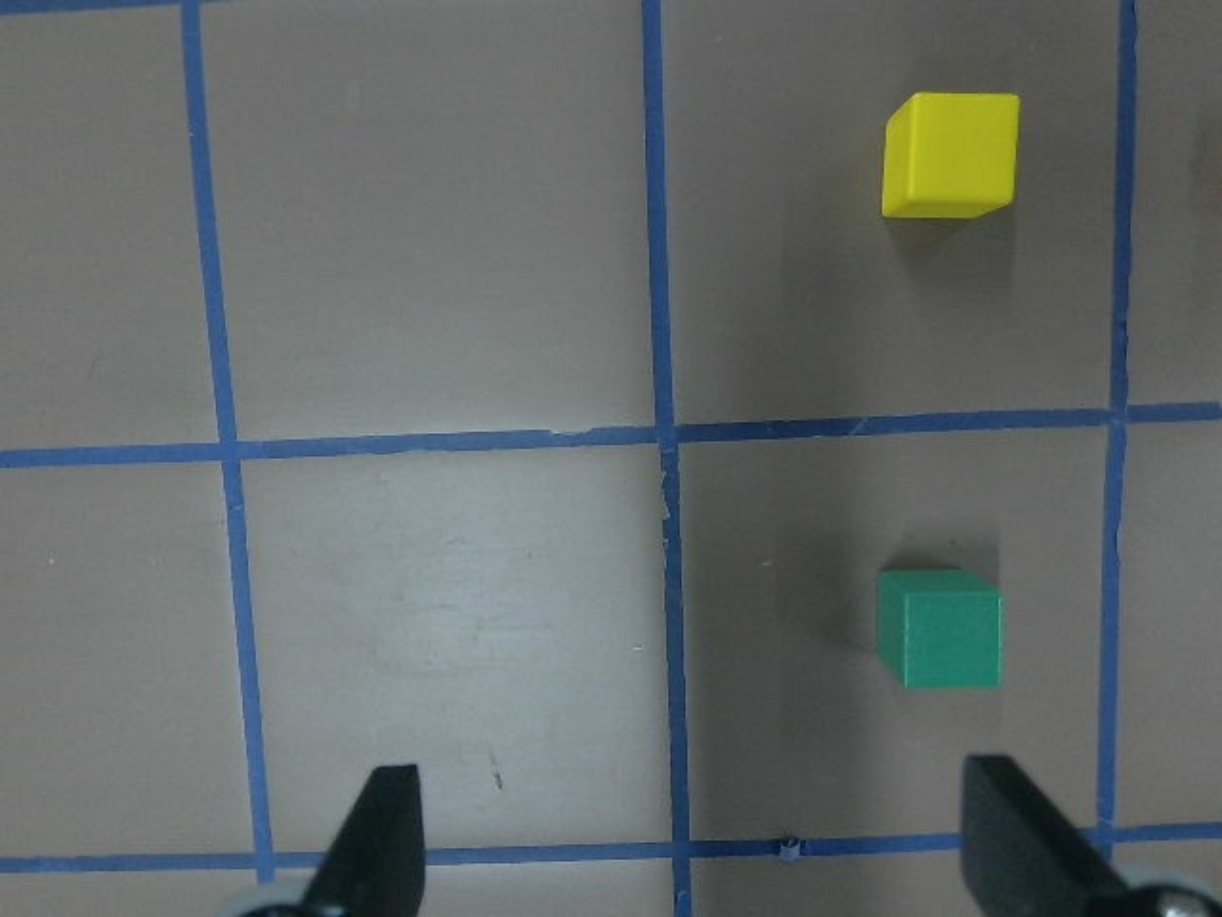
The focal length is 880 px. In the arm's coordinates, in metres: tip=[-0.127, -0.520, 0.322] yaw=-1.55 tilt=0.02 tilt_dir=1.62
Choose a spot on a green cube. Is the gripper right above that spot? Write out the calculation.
Green cube: pixel (940, 616)
Where the gripper would land: (652, 502)
Error right in the picture ≈ 0.144 m
Error up in the picture ≈ -0.051 m
Picture right, in the arm's axes = (cos(yaw), sin(yaw)) = (cos(-1.55), sin(-1.55)) = (0.021, -1.000)
Picture up, in the arm's axes = (-sin(yaw), cos(yaw)) = (1.000, 0.021)
Move = error right · picture right + error up · picture up = 0.144 · (0.021, -1.000) + (-0.051) · (1.000, 0.021) = (-0.048, -0.145) m
New position = tip + move = (-0.127, -0.520) + (-0.048, -0.145) = (-0.175, -0.665) m
Distance to move = √((-0.048)² + (-0.145)²) = 0.153 m
Lined up (within 0.02 m)? 0.153 ≥ 0.02, so no
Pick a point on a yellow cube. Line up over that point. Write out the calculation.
Yellow cube: pixel (951, 142)
Where the gripper would land: (652, 502)
Error right in the picture ≈ 0.141 m
Error up in the picture ≈ 0.178 m
Picture right, in the arm's axes = (cos(yaw), sin(yaw)) = (cos(-1.55), sin(-1.55)) = (0.021, -1.000)
Picture up, in the arm's axes = (-sin(yaw), cos(yaw)) = (1.000, 0.021)
Move = error right · picture right + error up · picture up = 0.141 · (0.021, -1.000) + 0.178 · (1.000, 0.021) = (0.181, -0.137) m
New position = tip + move = (-0.127, -0.520) + (0.181, -0.137) = (0.054, -0.657) m
Distance to move = √(0.181² + (-0.137)²) = 0.227 m
Lined up already (within 0.02 m)? 0.227 ≥ 0.02, so no
